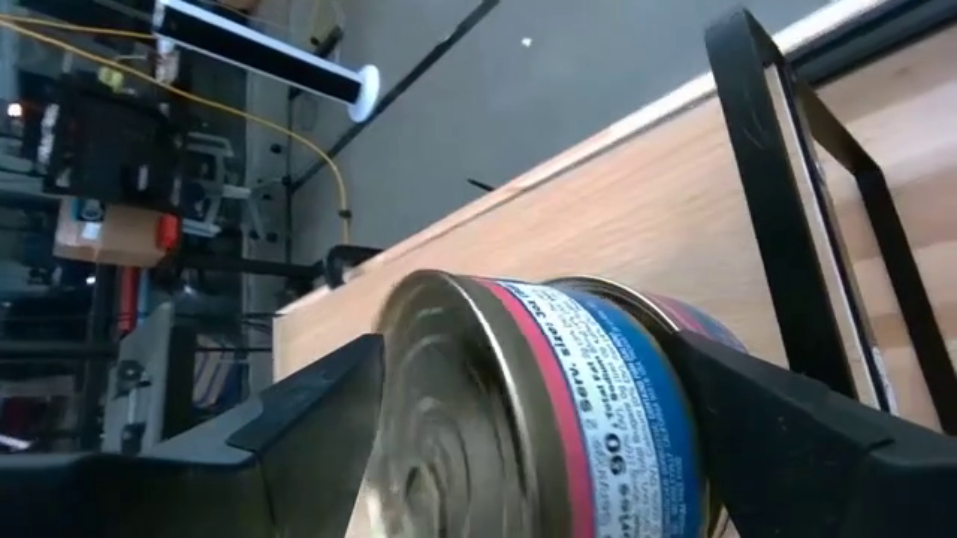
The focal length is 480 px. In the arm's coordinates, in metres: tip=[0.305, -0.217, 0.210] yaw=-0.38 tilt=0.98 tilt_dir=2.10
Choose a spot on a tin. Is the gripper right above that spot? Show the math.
Tin: at (536, 440)
Going straight down, the gripper lands at: (533, 351)
Gap right in the picture ≈ 0.022 m
Gap up in the picture ≈ -0.014 m
Picture right, in the arm's axes = (cos(yaw), sin(yaw)) = (cos(-0.38), sin(-0.38)) = (0.929, -0.371)
Picture up, in the arm's axes = (-sin(yaw), cos(yaw)) = (0.371, 0.929)
Move = gap right × picture right + gap up × picture up = 0.022 × (0.929, -0.371) + (-0.014) × (0.371, 0.929) = (0.015, -0.021) m
Target = tip + move = (0.305, -0.217) + (0.015, -0.021) = (0.320, -0.238) m
Distance to move = √(0.015² + (-0.021)²) = 0.026 m
Lined up (within 0.02 m)? 0.026 ≥ 0.02, so no
